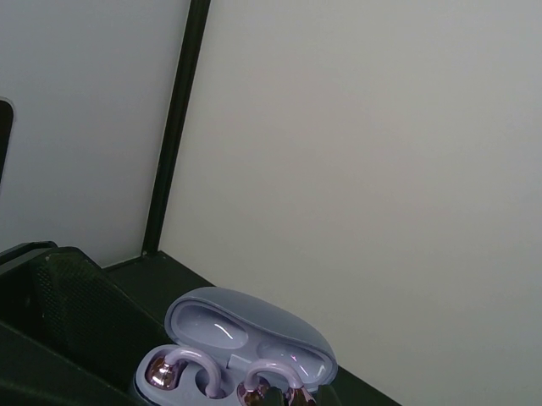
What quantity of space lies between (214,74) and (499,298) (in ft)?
2.304

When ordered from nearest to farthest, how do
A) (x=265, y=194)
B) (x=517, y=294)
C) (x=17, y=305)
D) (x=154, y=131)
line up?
(x=17, y=305) < (x=517, y=294) < (x=265, y=194) < (x=154, y=131)

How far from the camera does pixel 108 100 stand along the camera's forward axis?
73.6cm

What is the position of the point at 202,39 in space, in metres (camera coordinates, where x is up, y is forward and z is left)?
(0.360, 0.812, 0.148)

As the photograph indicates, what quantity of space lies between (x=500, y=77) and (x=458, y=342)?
44.9 cm

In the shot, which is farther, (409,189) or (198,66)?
(198,66)

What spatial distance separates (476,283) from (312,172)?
354 mm

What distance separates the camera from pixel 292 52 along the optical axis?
0.706 metres

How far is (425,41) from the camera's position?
58.3cm

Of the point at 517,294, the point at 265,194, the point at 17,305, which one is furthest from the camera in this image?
the point at 265,194

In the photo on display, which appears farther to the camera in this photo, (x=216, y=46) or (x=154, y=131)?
(x=154, y=131)

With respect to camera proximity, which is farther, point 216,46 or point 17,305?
point 216,46

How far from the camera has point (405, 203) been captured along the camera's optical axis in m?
0.640

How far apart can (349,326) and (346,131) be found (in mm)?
389

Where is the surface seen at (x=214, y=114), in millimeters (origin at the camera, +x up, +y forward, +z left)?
(197, 825, 124)

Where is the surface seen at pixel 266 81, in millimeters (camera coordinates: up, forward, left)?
(246, 746, 8)

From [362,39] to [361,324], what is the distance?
537mm

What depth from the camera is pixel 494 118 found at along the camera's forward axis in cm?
54.9

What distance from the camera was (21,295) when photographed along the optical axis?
0.390 ft

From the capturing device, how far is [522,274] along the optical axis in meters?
0.560

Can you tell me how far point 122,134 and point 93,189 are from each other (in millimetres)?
130

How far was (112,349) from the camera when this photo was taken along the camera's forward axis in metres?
0.128

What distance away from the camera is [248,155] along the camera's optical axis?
2.607ft
